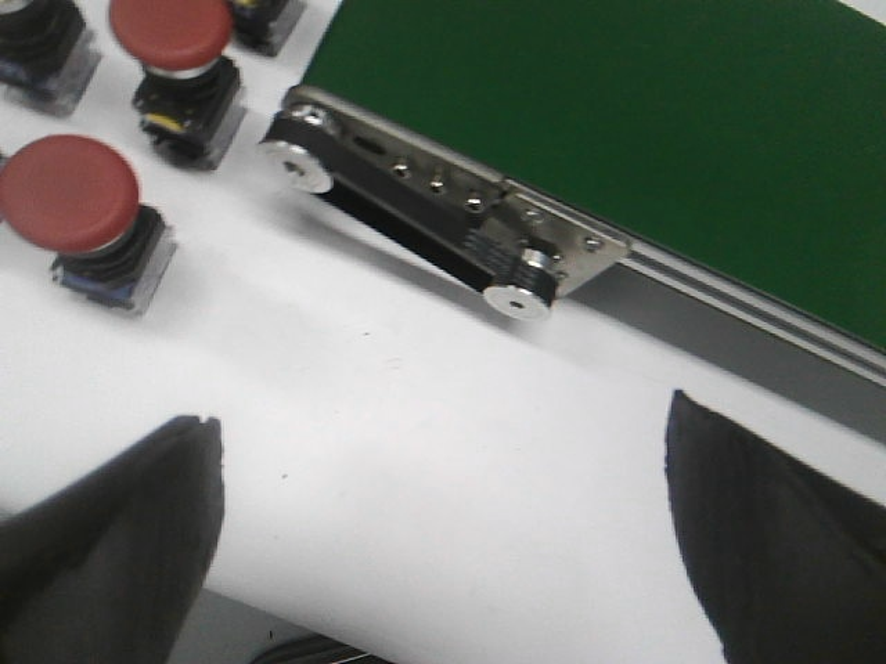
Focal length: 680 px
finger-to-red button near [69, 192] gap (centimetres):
15.9
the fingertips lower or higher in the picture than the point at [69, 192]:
lower
